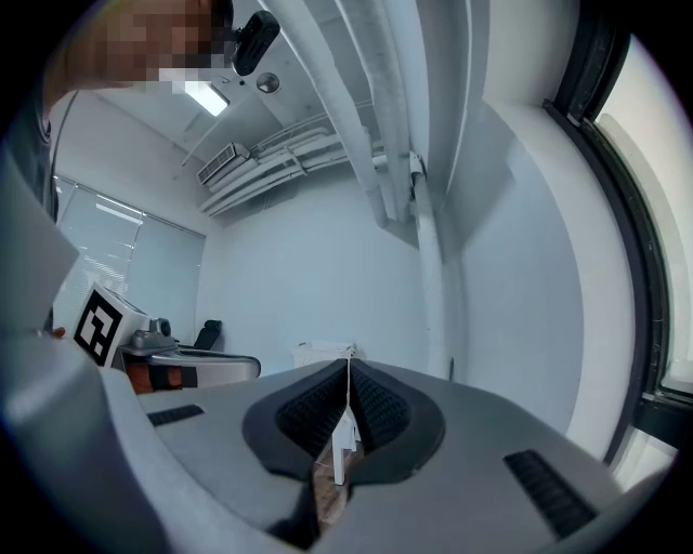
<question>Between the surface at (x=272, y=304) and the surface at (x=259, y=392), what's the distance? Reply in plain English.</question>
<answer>1.85 m or so.</answer>
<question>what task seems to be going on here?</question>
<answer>someone seems to be using hand-held grippers, but the exact task isn't clear.</answer>
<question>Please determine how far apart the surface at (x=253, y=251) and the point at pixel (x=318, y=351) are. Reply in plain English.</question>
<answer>It comes to 1.63 m.</answer>
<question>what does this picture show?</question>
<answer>it's a fisheye view from a gripper in a pale room, with dark-padded jaws up front and pipes running up the wall and ceiling.</answer>
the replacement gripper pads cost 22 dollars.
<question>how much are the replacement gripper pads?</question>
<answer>22 dollars</answer>
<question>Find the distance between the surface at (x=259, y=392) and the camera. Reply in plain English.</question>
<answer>It's 0.07 m away.</answer>
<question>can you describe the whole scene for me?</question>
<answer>a grey gripper with black textured pads fills the bottom of a round, wide-angle view. behind it is a plain pale room with white pipes, a ceiling light and a dark-framed window on the right. on the left there's part of a person with a blurred-out face, plus another gripper-like device with a black and white square marker.</answer>
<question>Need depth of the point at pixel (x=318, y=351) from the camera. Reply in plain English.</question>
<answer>Roughly 1.03 m from the viewpoint.</answer>
